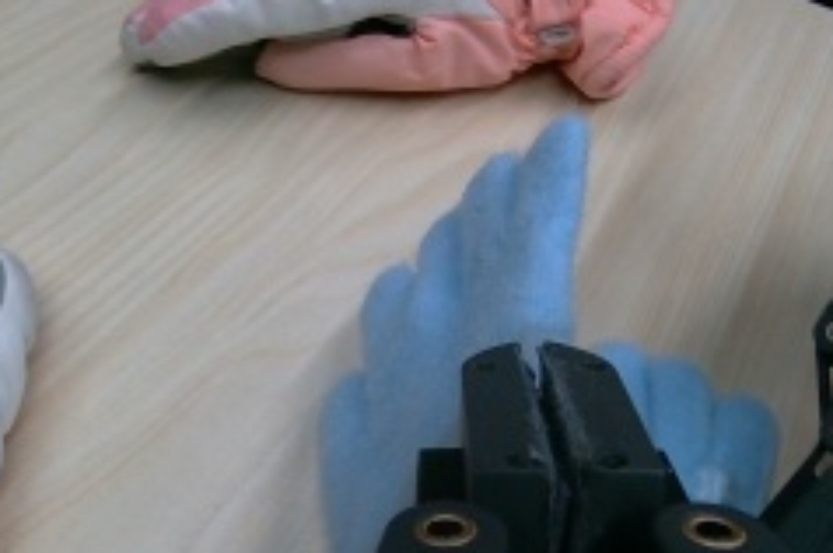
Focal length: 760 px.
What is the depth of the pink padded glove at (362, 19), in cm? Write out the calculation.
True size ≈ 19.4 cm
Opposite edges: (127, 19), (666, 19)
Size in pixels = 666 - 127 = 539 px
Distance from the camera = focal length × true size / size in pixels = 760 × 19.4 / 539 = 27.4 cm
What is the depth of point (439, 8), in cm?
26.5
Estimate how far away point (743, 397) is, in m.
0.225
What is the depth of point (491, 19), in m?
0.275
